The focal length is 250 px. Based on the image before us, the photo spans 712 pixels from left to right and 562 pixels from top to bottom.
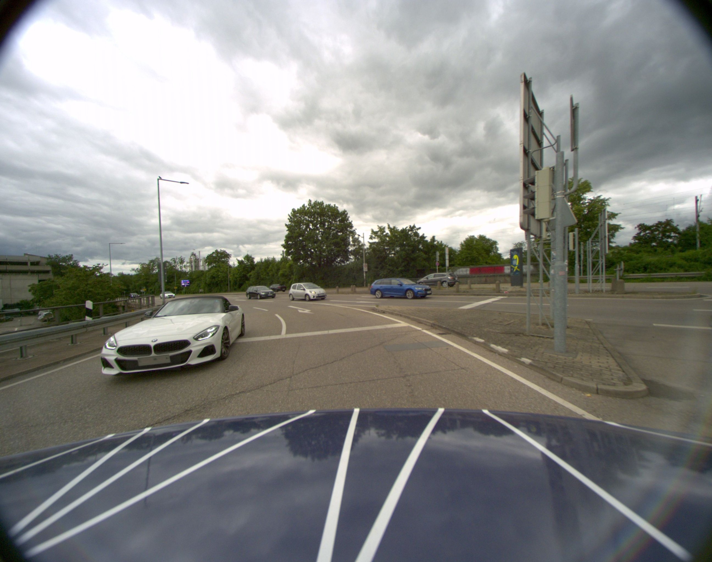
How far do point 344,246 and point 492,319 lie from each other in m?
34.9

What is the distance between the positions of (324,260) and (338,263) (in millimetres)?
2919

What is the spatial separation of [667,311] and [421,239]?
26.8 metres

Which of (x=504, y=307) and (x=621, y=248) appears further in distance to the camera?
(x=621, y=248)

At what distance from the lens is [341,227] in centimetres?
4257

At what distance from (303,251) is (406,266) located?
19.1 m

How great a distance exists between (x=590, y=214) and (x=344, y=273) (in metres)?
31.0

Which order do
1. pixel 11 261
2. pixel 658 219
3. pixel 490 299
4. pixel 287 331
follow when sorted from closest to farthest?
pixel 287 331
pixel 490 299
pixel 658 219
pixel 11 261

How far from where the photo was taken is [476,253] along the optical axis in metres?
47.6

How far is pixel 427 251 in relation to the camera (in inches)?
1521

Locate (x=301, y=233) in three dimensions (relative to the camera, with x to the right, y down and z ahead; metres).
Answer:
(-9.35, -8.35, 41.73)

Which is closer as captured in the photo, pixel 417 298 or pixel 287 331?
pixel 287 331

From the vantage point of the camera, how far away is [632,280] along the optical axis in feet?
66.3

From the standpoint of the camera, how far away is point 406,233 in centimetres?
3422

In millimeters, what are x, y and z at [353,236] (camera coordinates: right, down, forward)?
(-718, -8391, 44796)

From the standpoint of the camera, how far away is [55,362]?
5.88 meters

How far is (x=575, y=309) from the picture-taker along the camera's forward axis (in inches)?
369

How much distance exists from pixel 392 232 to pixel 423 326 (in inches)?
1260

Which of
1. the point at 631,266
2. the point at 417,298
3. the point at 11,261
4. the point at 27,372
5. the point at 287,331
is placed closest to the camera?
the point at 27,372

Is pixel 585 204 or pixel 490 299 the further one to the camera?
pixel 585 204

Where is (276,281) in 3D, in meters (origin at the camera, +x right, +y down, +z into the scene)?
(-17.56, -0.58, 54.29)

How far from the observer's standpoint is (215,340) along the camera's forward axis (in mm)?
4823

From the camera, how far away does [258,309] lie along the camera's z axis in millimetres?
16511
